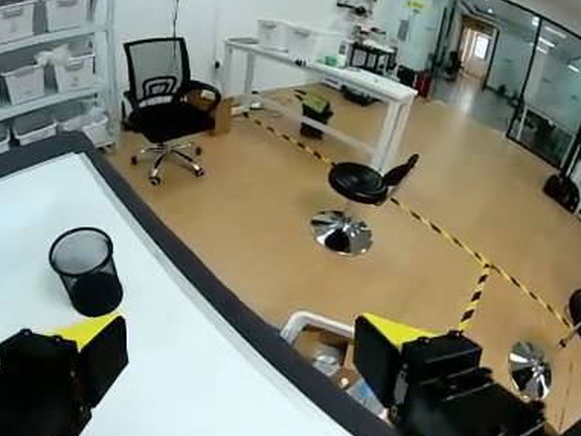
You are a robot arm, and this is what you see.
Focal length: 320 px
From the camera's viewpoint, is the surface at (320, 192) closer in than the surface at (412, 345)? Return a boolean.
false
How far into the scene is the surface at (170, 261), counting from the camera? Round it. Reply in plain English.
The camera is 0.5 meters from the surface at (170, 261).
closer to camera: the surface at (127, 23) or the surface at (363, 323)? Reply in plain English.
That would be the surface at (363, 323).
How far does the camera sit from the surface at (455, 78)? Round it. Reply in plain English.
Approximately 5.0 meters.
